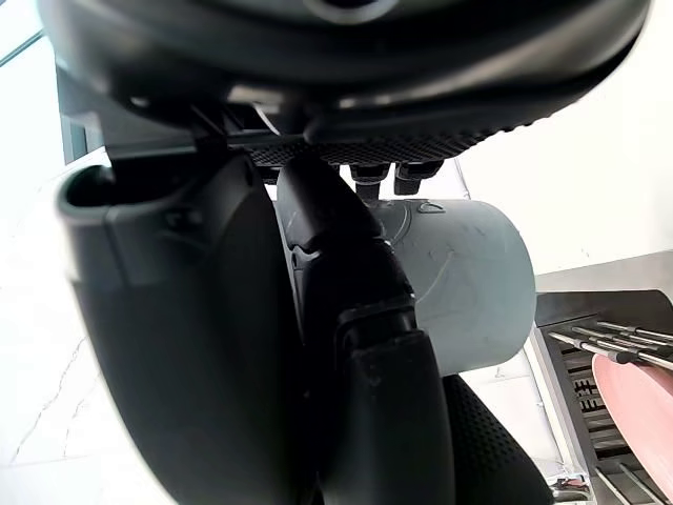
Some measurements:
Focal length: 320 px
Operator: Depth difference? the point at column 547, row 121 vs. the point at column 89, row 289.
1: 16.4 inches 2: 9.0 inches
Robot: 2
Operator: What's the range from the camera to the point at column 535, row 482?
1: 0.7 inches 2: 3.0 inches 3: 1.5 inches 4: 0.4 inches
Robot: 2
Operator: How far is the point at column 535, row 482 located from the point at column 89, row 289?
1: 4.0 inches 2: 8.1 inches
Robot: 1
